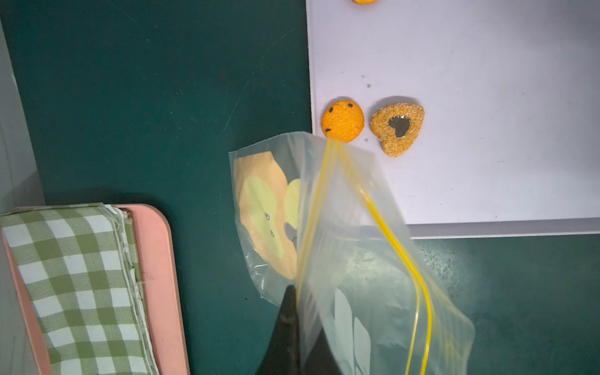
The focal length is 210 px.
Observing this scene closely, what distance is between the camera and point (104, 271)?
264mm

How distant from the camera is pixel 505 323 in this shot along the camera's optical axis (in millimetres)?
241

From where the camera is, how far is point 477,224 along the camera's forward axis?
22.5cm

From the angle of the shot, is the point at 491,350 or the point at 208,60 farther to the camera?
the point at 491,350

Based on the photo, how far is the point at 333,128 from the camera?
0.701ft

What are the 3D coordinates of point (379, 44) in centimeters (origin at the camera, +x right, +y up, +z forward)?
(8.1, 12.5, 20.6)

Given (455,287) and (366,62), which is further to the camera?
(455,287)

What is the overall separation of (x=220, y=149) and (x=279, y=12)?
145mm

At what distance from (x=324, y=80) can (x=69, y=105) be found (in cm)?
29.4

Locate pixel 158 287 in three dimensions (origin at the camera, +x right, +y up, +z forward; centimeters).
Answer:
(-17.4, -12.6, 26.5)

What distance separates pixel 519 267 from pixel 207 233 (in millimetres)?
354

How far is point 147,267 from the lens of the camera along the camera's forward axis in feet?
0.860

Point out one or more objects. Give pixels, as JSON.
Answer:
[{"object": "clear yellow-zipped bag", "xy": [350, 227]}]

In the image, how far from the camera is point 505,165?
0.213 m

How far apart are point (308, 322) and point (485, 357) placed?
0.321 meters

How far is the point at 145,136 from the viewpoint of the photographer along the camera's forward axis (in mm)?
242

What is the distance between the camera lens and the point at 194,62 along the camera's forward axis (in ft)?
0.737
